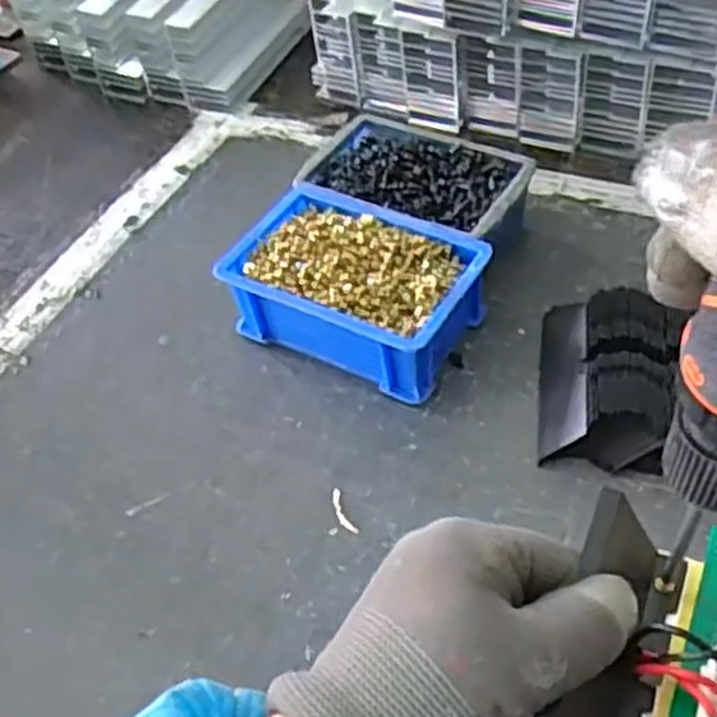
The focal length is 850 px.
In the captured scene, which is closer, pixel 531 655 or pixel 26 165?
pixel 531 655

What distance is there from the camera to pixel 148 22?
78.2cm

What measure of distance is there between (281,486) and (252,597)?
6.9 cm

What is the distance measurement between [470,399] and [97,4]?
546 millimetres

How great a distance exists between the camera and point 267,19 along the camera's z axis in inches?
34.11

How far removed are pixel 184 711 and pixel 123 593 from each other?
19.0 centimetres

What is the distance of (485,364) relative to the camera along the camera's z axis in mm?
536

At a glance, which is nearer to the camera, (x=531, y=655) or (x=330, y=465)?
(x=531, y=655)

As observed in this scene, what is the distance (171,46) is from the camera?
2.518 feet

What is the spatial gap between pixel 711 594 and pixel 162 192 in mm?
540

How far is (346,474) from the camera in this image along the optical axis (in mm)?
486

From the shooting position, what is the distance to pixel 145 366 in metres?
0.560

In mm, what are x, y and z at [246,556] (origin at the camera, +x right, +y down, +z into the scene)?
(-60, 105, 457)

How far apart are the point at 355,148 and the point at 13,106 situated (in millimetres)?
403

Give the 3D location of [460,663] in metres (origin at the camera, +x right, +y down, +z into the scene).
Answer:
(0.032, 0.094, 0.262)

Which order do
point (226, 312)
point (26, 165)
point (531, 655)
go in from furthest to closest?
point (26, 165) > point (226, 312) > point (531, 655)

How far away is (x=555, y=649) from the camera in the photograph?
0.884ft

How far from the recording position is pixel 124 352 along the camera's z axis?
0.570 m

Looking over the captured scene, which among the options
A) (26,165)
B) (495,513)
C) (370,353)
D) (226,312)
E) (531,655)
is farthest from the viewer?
(26,165)

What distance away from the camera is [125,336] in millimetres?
580

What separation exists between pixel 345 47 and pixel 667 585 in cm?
56.1

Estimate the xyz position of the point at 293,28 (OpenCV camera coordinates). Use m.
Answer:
(-0.068, -0.344, 0.894)
